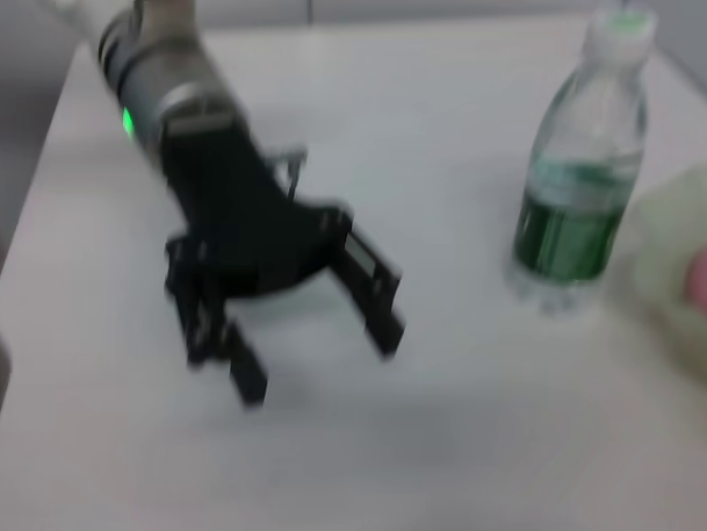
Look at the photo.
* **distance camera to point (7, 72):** 796 millimetres
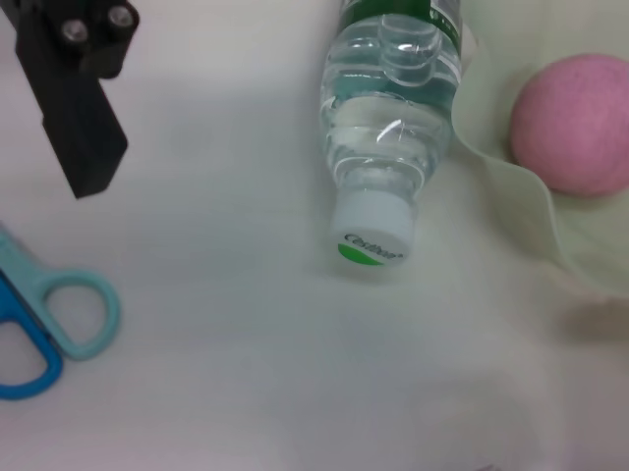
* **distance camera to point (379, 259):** 225 millimetres
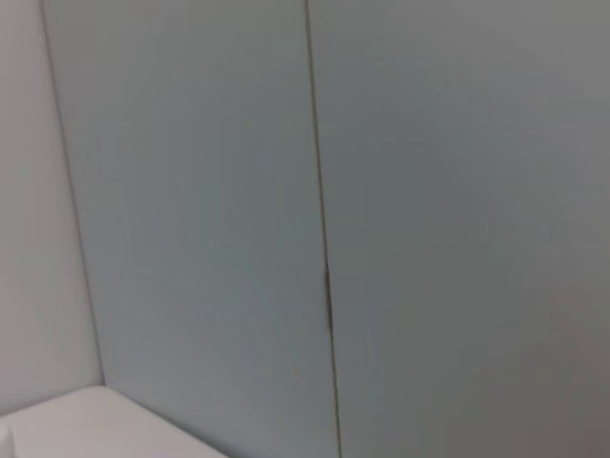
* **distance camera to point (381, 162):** 380 millimetres
